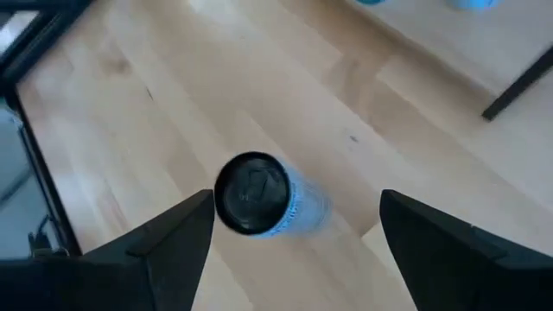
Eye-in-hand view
what depth is pixel 420,22 at
[centimetres] Number only.
28.7
Can you tell how far pixel 448,273 is from the camera (centimetres)? Number only.
7.2
Depth estimate for pixel 348,104, please. [centimetres] Number only.
33.8
Measure how far pixel 69,232 and pixel 448,273 are from each other. [centimetres] Number only.
52.7
Next, the distance between pixel 348,104 and pixel 352,92. [centimetres] Number only.
1.7
What distance separates pixel 69,232 from the camera (centimetres)? Number only.
43.8
For pixel 470,116 and pixel 352,92, which is farther from the camera?
pixel 352,92
Estimate the camera's range to pixel 238,264. [centimetres] Number only.
33.8
